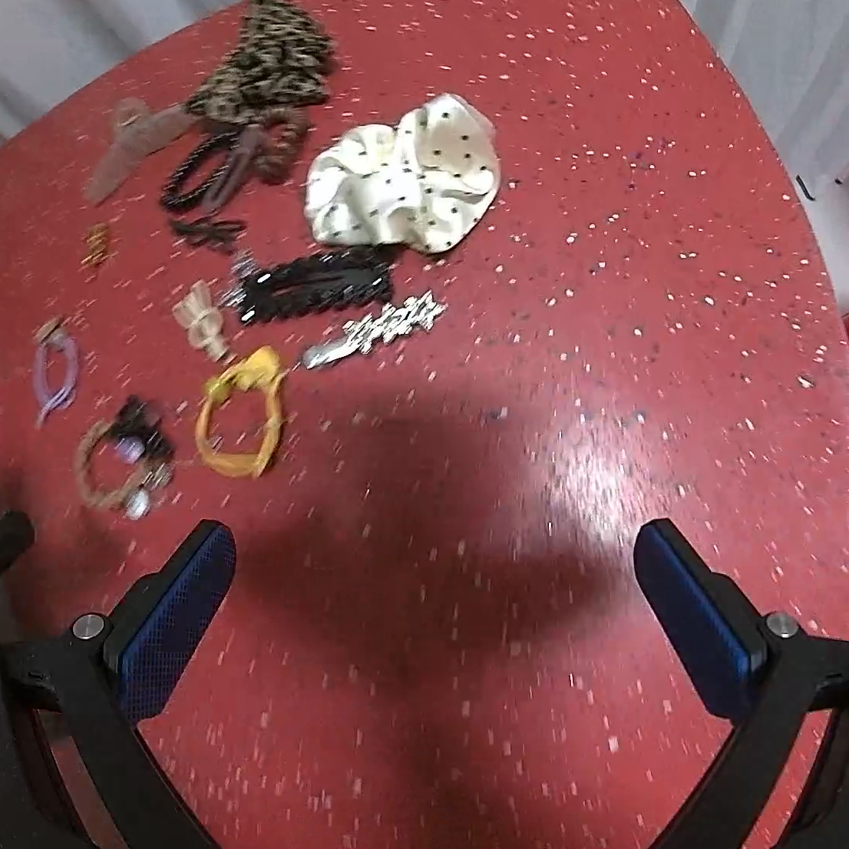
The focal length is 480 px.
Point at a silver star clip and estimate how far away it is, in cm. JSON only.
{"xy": [381, 331], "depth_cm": 20.8}
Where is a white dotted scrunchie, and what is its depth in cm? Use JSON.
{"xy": [404, 173], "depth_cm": 18.5}
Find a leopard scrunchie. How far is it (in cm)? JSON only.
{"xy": [269, 62], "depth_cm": 21.7}
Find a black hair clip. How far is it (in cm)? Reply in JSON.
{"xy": [315, 285], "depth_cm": 21.9}
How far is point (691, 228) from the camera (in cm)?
20.3
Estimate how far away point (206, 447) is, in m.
0.212
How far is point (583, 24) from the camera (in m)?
0.239
